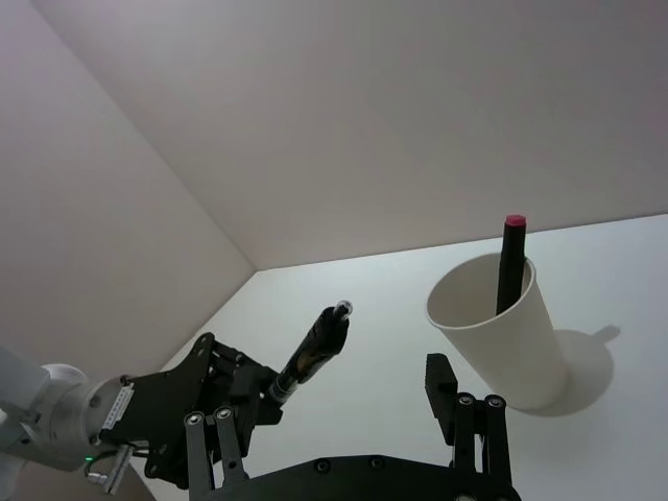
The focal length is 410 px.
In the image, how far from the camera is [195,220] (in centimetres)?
95.8

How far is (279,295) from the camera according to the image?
2.806 feet

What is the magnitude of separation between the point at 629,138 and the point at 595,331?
7.67 inches

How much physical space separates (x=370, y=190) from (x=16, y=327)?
0.669 m

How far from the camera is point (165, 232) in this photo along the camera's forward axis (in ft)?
2.989

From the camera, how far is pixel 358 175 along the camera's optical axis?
650mm

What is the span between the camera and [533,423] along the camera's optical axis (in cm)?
34.3

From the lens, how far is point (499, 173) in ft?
1.678

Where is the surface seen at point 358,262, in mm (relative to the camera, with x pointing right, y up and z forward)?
(50, -21, 762)

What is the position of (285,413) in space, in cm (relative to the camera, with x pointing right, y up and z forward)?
(-6.2, -21.9, 55.0)

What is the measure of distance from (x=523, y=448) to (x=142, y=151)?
87.8 cm

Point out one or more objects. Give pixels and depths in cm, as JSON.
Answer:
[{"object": "pen", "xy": [310, 355], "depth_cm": 17.0}]

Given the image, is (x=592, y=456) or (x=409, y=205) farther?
(x=409, y=205)

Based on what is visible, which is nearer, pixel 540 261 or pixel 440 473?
pixel 440 473

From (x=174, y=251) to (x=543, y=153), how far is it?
0.758 m

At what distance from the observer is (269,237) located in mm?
926

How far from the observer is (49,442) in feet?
0.973

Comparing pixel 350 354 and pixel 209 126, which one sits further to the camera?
pixel 209 126
